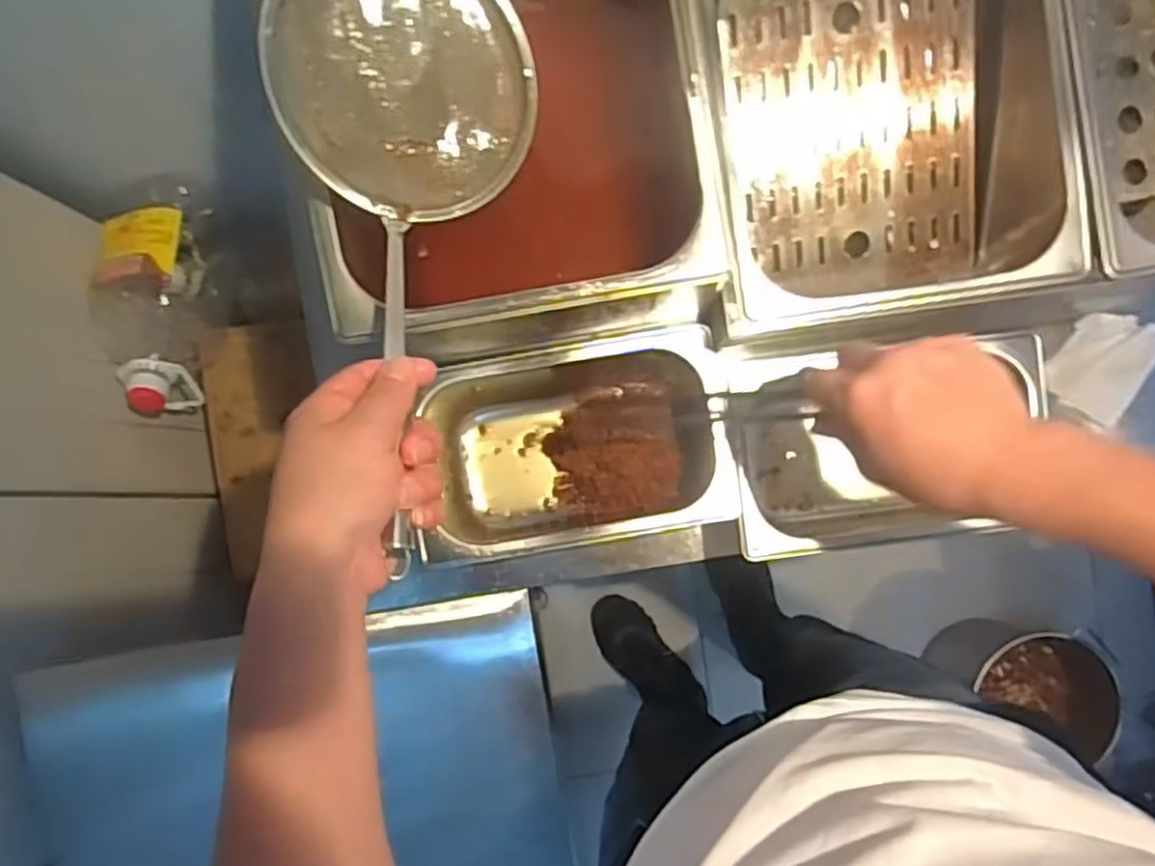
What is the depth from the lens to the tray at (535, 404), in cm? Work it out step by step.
Edges: (427, 538), (738, 495)
True size across the line of sight ≈ 28.1 cm
Apparent size = √((738 − 427)² + (538 − 495)²) = 314 px
Focal length ≈ 750 px
Depth = focal length × true size ÷ apparent size = 750 × 28.1 ÷ 314 = 67.1 cm
